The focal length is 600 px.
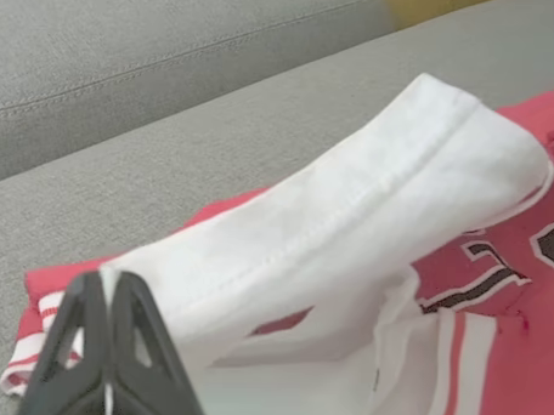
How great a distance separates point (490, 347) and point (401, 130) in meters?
0.096

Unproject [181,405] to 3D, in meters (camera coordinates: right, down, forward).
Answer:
(-0.012, 0.025, 0.075)

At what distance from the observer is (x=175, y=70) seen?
1.684ft

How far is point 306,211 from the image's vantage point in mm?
133

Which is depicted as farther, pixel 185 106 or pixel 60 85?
pixel 185 106

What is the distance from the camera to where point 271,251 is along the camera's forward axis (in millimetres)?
123

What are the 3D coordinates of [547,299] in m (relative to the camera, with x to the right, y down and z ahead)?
(0.096, 0.034, 0.248)

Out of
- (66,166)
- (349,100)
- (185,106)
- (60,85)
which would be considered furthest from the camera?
(185,106)

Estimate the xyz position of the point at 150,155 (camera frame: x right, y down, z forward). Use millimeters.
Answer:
(-69, -29, 325)

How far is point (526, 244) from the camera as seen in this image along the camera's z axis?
0.273 meters

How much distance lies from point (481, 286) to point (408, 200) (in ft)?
0.367

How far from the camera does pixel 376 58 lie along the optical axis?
0.458 meters

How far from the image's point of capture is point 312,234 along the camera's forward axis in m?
0.130

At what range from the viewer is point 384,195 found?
14.6 cm

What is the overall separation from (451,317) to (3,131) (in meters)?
0.336

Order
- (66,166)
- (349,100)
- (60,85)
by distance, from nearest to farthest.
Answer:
(66,166)
(349,100)
(60,85)

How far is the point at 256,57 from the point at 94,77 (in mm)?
167

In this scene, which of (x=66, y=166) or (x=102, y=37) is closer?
(x=66, y=166)

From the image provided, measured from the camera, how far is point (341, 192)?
0.461 feet

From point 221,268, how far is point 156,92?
1.344 ft

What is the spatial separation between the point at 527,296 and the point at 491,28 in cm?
33.3

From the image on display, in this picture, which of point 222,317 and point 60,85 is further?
point 60,85

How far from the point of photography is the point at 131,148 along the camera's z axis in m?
0.336
